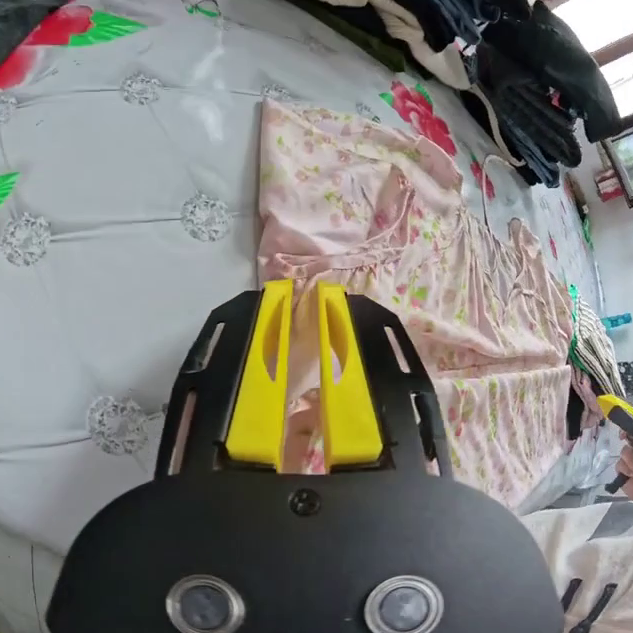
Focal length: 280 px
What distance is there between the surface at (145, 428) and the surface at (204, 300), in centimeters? 8.8 centimeters
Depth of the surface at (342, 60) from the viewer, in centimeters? 28.4 centimeters
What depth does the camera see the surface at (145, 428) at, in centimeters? 14.2 centimeters
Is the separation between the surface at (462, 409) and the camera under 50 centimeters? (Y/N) Y
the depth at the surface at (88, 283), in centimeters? 13.3 centimeters
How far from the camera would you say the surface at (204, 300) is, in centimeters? 17.3 centimeters
